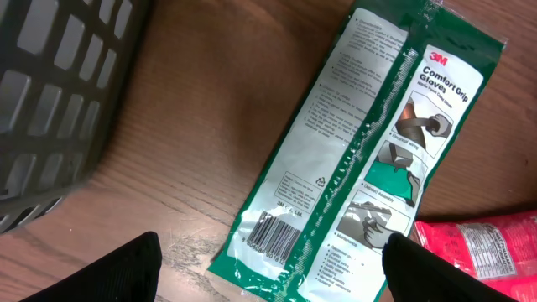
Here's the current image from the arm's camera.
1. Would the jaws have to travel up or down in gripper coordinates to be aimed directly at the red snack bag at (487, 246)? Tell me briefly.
Shift down.
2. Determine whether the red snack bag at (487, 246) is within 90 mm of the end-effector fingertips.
no
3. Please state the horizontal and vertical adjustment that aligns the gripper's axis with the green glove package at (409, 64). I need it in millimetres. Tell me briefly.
I'd say 119 mm right and 38 mm up.
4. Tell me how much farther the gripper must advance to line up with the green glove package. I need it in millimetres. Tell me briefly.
Something like 170 mm.
